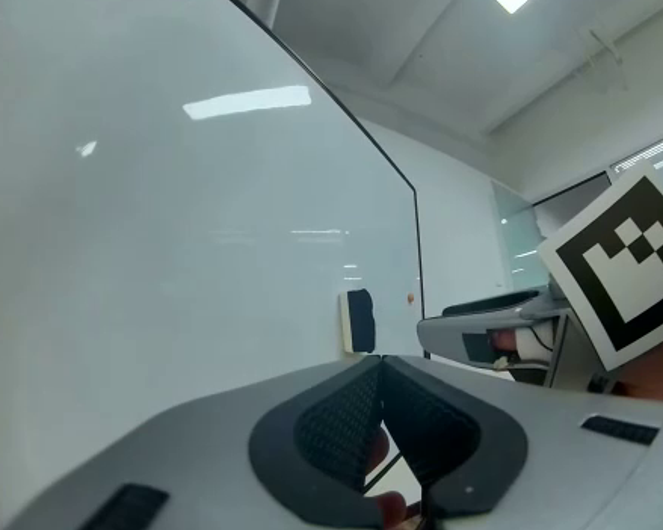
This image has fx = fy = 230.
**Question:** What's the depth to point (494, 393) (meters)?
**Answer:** approx. 0.059 m

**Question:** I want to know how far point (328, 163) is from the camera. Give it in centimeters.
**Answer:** approx. 45.7 cm

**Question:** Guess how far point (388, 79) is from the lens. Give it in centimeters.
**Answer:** approx. 173.0 cm

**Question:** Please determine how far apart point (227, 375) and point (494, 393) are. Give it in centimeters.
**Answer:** approx. 27.6 cm

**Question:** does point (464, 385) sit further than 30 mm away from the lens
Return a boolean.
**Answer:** true

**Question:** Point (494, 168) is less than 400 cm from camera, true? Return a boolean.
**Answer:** true

